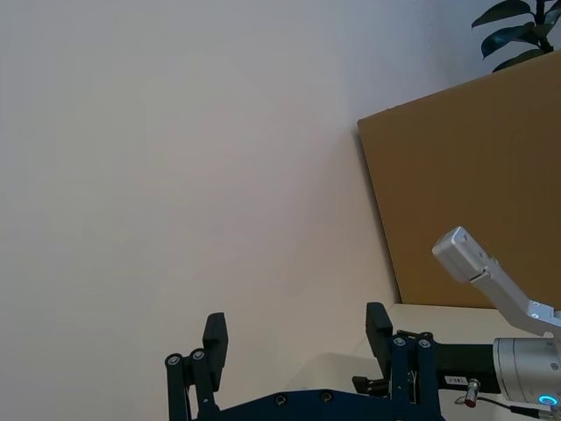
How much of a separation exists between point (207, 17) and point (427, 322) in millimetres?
794

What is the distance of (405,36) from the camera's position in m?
1.17

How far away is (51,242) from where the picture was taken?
0.40 meters

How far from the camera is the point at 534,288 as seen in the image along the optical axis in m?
0.73

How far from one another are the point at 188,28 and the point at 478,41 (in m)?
1.58

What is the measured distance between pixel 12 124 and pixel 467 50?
5.938 feet

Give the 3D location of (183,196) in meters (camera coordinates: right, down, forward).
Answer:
(-0.149, -0.013, 0.525)

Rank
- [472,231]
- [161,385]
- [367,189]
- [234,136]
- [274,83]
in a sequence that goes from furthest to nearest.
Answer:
[367,189] → [472,231] → [274,83] → [234,136] → [161,385]

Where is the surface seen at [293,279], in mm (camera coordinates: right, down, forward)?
(22, 145, 680)

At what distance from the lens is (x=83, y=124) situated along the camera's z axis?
428 mm

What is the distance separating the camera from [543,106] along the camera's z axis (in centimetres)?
63.0

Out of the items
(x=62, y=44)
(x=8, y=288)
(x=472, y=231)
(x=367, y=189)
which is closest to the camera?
(x=8, y=288)

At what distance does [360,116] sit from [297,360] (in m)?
0.61

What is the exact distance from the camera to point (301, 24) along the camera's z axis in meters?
0.73

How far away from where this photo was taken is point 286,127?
2.251 ft

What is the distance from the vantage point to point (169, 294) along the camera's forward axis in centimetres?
49.4

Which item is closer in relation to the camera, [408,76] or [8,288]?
[8,288]

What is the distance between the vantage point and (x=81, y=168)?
42.6 centimetres

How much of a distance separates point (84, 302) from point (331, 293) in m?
0.50

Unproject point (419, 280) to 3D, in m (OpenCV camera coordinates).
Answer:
(0.348, 0.188, 0.870)

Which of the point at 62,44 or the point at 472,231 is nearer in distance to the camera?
the point at 62,44

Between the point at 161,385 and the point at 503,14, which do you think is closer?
the point at 161,385

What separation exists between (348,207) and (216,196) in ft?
1.25
